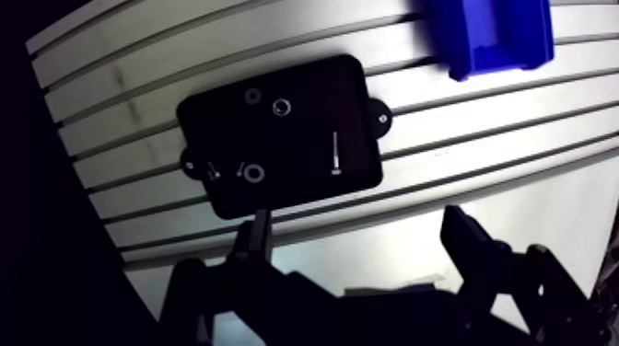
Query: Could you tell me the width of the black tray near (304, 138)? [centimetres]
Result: 15.0 centimetres
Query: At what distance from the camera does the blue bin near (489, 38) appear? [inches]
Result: 12.9 inches
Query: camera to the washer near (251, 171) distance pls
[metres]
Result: 0.399 metres
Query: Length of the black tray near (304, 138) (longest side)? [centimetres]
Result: 22.0 centimetres
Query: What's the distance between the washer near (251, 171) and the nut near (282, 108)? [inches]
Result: 3.2 inches
